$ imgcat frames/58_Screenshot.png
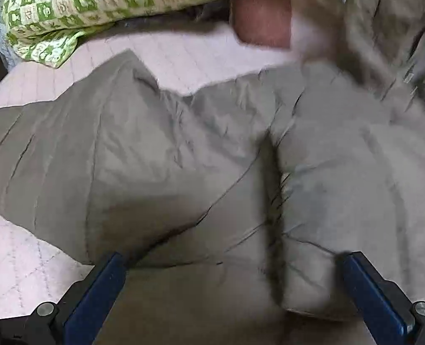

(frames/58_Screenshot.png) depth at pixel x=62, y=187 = 17 centimetres.
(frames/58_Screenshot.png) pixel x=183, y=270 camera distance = 14 centimetres.
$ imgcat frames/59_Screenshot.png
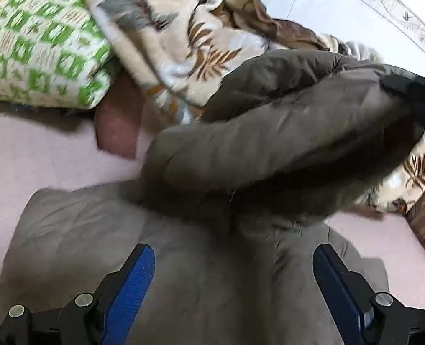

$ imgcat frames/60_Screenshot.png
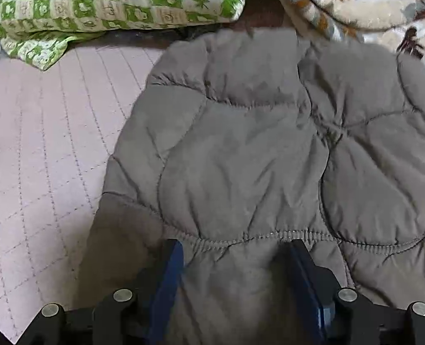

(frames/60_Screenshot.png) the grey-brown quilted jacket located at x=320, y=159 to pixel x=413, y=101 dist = 11 centimetres.
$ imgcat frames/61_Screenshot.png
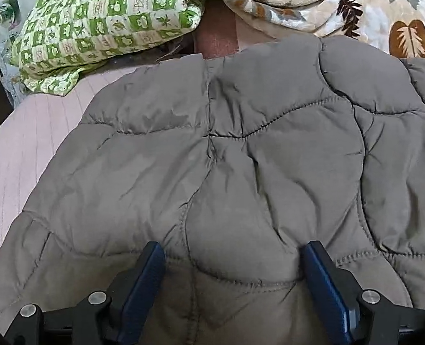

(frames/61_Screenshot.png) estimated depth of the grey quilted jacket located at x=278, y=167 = 12 centimetres.
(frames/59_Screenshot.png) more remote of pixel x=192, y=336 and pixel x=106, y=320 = Pixel x=192, y=336.
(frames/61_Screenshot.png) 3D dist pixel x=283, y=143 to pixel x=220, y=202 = 4 centimetres.
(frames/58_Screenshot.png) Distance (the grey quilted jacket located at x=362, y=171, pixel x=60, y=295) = 22 centimetres.
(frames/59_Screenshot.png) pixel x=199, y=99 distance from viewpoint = 40 centimetres.
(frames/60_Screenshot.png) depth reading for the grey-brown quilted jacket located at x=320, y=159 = 14 centimetres.
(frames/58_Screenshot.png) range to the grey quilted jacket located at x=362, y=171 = 12 centimetres.
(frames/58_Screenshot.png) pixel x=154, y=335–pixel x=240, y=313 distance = 5 centimetres.
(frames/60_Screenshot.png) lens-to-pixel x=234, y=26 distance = 39 centimetres.
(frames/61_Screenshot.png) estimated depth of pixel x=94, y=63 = 53 centimetres.
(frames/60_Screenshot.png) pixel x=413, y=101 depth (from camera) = 15 centimetres.
